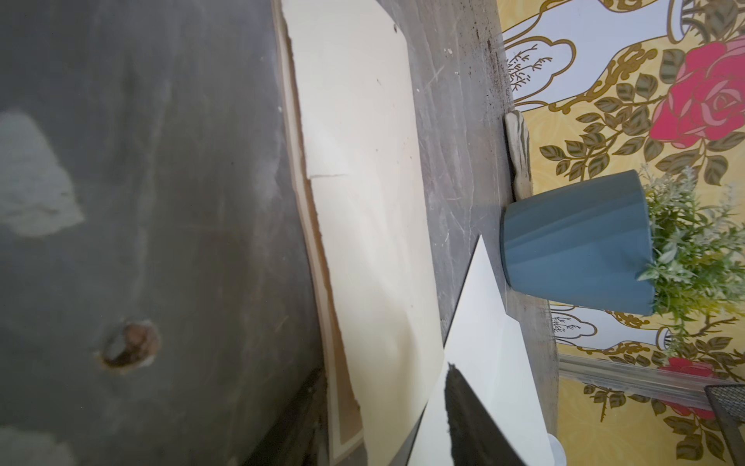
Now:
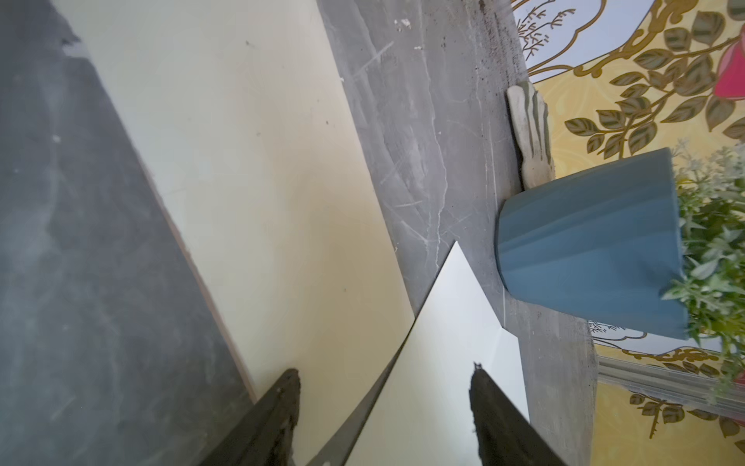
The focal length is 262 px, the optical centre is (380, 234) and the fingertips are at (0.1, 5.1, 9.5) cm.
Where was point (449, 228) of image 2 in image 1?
[475, 223]
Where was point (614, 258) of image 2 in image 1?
[604, 251]
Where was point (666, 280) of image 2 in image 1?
[641, 265]
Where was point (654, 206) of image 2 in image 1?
[631, 210]
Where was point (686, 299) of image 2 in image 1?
[657, 277]
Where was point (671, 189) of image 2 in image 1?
[642, 198]
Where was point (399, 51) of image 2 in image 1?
[447, 73]
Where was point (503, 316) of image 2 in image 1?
[506, 305]
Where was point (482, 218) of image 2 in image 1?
[492, 219]
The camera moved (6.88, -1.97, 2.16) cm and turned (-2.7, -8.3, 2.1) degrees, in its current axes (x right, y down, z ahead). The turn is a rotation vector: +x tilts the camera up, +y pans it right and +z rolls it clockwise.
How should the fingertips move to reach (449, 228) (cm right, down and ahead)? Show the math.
Same point in image 1: (475, 223)
Lens distortion: small
Without the rotation = (475, 223) rotated by (2.7, 8.3, -2.1) degrees = (520, 205)
Disparity in x = 520 - 449 = 71 px
Pixels from centre = 520 - 380 = 140 px
Depth = (focal length * move right - pixels from centre * move ahead) / disparity = (262 * 6.88 - 140 * 2.16) / 71 = (1802.56 - 302.4) / 71 = 1500.16 / 71 = 21.1 cm
Right of the camera = (x - centre x) * depth / focal length = (449 - 380) * 21.1 / 262 = 5.6 cm
Down from the camera = (y - centre y) * depth / focal length = (228 - 234) * 21.1 / 262 = -0.5 cm
Offset = (right, down, depth) - fingertips = (5.6, -0.5, 21.1) - (0.1, 5.1, 9.5) = (5.5, -5.6, 11.6) cm
Between the fingers? no
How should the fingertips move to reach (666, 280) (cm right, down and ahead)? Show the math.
Same point in image 1: (641, 265)
Lens distortion: small
Without the rotation = (641, 265) rotated by (2.7, 8.3, -2.1) degrees = (730, 245)
Disparity in x = 730 - 666 = 64 px
Pixels from centre = 730 - 380 = 350 px
Depth = (focal length * move right - pixels from centre * move ahead) / disparity = (262 * 6.88 - 350 * 2.16) / 64 = (1802.56 - 756) / 64 = 1046.56 / 64 = 16.4 cm
Right of the camera ≈ 18.0 cm
Down from the camera ≈ 2.7 cm
Offset = (right, down, depth) - fingertips = (18.0, 2.7, 16.4) - (0.1, 5.1, 9.5) = (17.9, -2.4, 6.9) cm
Between the fingers? no
